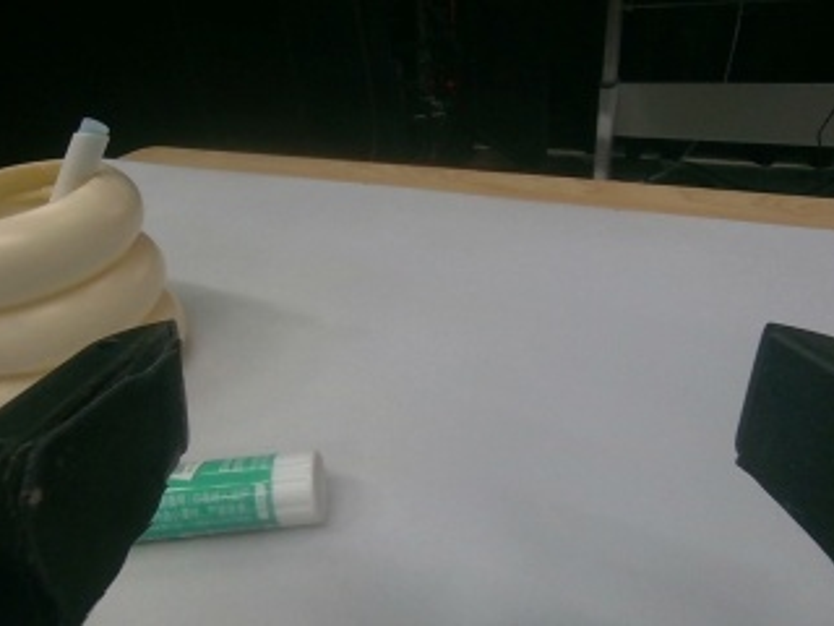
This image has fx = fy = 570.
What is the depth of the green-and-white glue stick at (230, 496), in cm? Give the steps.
Physical size ≈ 2.4 cm
Edges: (227, 461), (234, 531)
Size in pixels = √((234 - 227)² + (531 - 461)²) = 70 px
Depth = focal length × physical size / size in pixels = 570 × 2.4 / 70 = 19.5 cm
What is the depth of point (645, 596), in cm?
16.9
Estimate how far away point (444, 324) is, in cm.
29.5
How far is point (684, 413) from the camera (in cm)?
22.7
